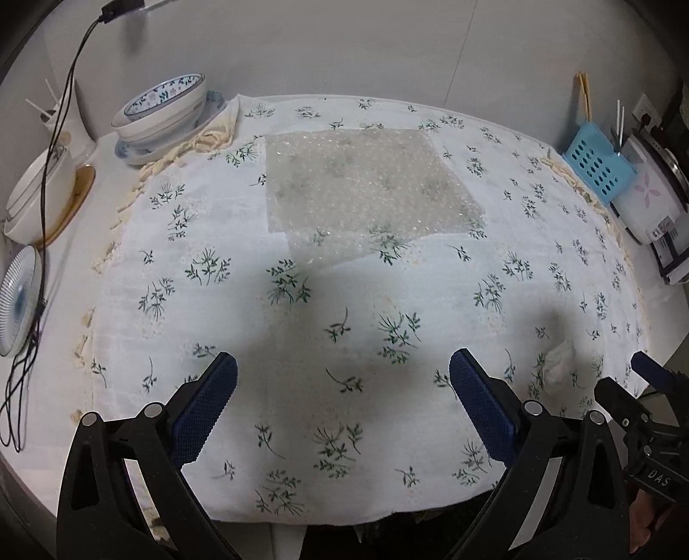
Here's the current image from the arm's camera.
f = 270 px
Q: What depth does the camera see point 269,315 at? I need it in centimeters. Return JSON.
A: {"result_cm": 20.7}
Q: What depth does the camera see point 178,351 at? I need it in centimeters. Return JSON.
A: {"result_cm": 18.5}
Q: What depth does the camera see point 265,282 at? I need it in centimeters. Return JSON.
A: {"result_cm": 21.9}
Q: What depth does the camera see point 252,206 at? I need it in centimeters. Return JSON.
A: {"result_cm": 25.3}
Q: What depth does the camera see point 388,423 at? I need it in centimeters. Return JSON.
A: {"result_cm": 17.8}
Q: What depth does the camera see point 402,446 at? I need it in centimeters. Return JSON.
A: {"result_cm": 17.0}
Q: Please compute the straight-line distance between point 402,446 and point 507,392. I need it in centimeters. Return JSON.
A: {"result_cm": 12.9}
